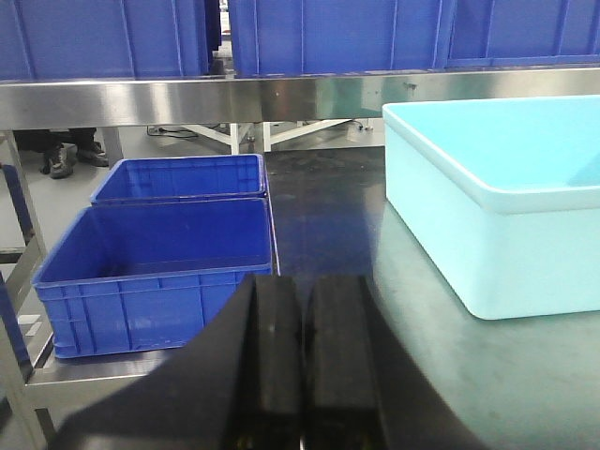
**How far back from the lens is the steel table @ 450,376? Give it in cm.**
28 centimetres

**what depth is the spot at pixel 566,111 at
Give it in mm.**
479 millimetres

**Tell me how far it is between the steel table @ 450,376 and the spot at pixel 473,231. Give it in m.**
0.09 metres

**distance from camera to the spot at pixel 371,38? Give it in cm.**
67 centimetres

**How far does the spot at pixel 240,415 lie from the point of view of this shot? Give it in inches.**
3 inches

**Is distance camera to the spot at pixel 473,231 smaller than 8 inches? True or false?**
False

